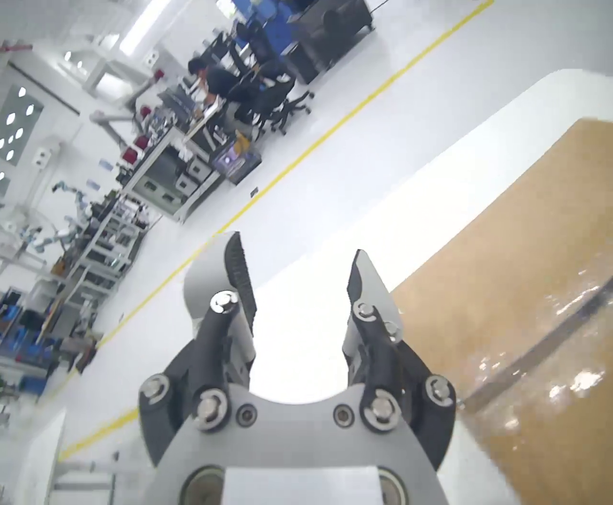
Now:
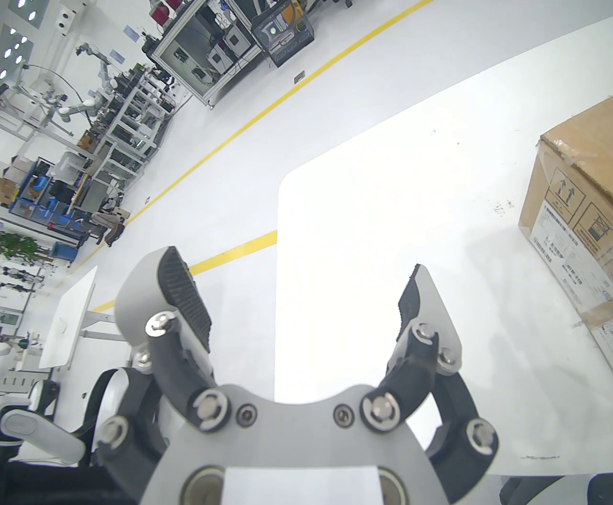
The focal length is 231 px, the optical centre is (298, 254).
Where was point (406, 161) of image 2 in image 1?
[329, 287]
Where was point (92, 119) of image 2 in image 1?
[66, 247]
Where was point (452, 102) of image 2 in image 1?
[353, 235]
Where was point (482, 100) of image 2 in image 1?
[372, 231]
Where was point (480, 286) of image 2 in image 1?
hidden
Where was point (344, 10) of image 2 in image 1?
[281, 137]
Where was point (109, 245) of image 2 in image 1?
[80, 372]
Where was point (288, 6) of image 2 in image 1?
[236, 141]
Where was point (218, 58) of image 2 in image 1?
[184, 184]
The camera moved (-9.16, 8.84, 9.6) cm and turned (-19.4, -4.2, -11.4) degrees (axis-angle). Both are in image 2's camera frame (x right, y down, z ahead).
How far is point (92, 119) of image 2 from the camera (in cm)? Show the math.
Match in image 1: (66, 247)
Lens distortion: too large to triangulate
Depth by eye ≈ 385.3 cm
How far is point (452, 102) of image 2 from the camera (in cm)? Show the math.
Match in image 1: (353, 235)
Lens distortion: too large to triangulate
Depth by eye ≈ 40.6 cm
